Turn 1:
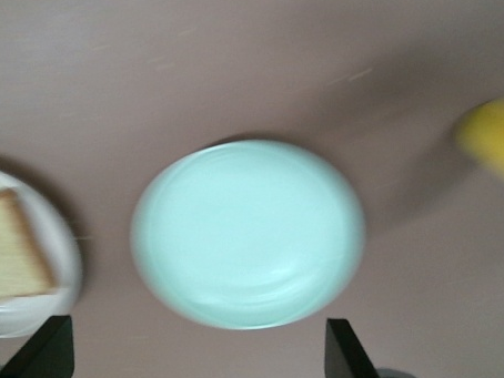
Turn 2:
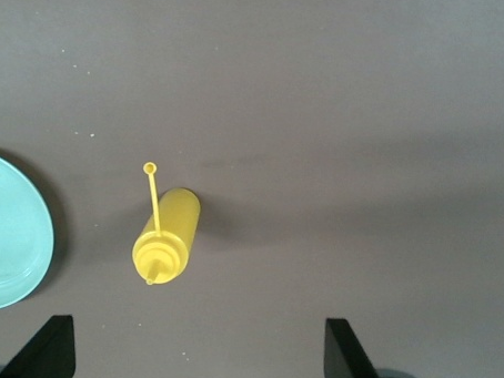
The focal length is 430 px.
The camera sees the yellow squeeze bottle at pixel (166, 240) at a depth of 35.6 centimeters.
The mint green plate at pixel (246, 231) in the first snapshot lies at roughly 41.9 centimeters from the camera.
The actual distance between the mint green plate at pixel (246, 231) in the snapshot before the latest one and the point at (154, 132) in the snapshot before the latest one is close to 12.9 centimeters.
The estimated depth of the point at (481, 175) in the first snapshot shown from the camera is 40.4 centimeters.
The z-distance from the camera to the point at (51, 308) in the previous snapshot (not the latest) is 43.4 centimeters.
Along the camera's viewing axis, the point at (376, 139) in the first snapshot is 38.9 centimeters out.
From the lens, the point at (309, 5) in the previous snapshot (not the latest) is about 34.1 centimeters away.
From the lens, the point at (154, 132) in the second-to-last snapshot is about 38.2 centimeters away.
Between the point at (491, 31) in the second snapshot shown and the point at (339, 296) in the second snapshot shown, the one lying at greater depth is the point at (339, 296) in the second snapshot shown.
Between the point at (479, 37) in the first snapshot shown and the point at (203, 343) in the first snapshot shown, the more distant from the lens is the point at (203, 343) in the first snapshot shown.
